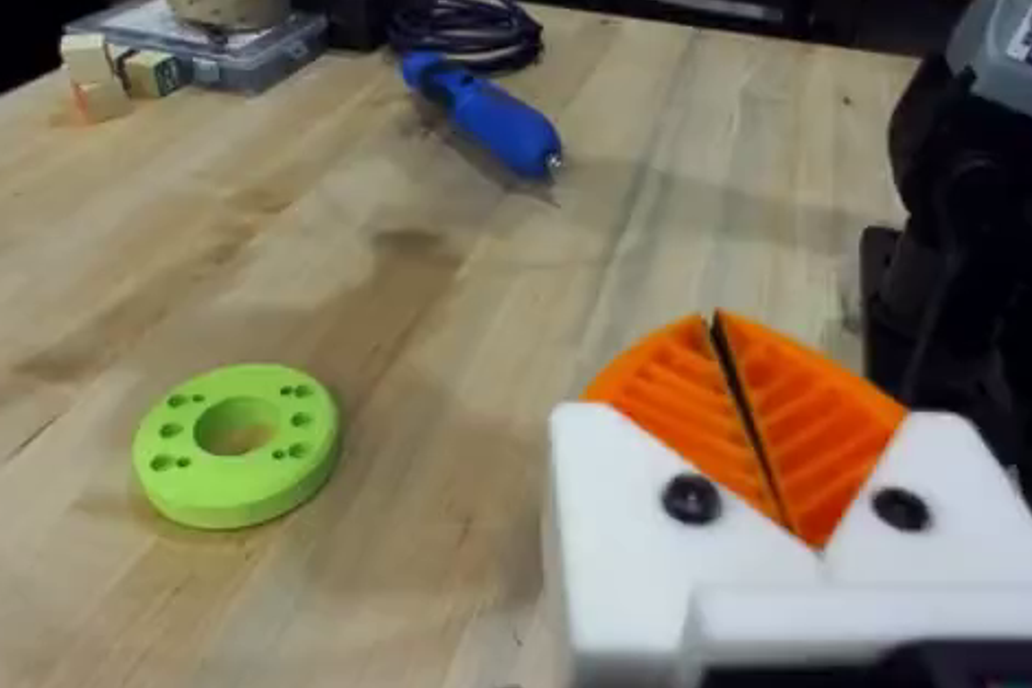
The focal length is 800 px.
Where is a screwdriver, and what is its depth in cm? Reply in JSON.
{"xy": [494, 119], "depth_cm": 59.1}
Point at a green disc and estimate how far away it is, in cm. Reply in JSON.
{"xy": [235, 443], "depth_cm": 37.5}
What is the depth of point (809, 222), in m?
0.565
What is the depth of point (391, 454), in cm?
37.7
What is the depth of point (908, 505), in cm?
11.5
